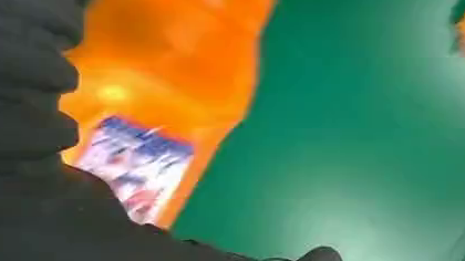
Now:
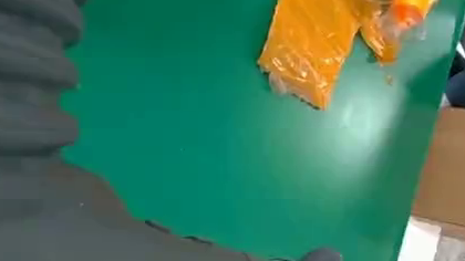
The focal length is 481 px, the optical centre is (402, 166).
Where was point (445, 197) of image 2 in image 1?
out of view
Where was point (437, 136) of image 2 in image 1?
out of view
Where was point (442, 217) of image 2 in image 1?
out of view
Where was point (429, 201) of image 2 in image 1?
out of view
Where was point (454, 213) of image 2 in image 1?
out of view
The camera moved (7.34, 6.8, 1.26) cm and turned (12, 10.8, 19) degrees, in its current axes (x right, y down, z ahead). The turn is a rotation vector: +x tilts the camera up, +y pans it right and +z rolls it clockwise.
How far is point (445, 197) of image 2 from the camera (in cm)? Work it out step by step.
In image 1: out of view, so can't triangulate
Estimated depth ~ 87.1 cm
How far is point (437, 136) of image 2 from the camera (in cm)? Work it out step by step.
In image 1: out of view, so can't triangulate
Estimated depth ~ 90.9 cm
